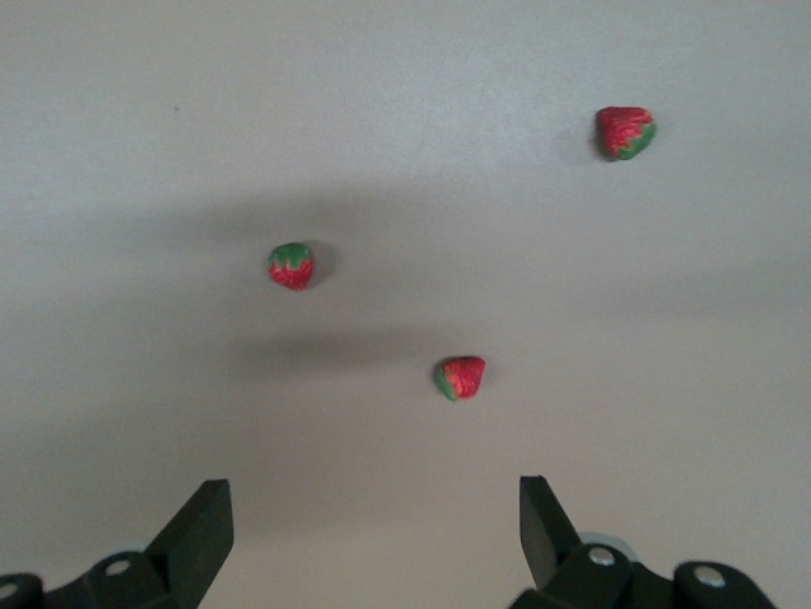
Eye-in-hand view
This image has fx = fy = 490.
The small red strawberry at 458,373 — how wide is it in reality?

Approximately 35 mm.

What's the depth to the small red strawberry at 458,373?

Around 369 mm.

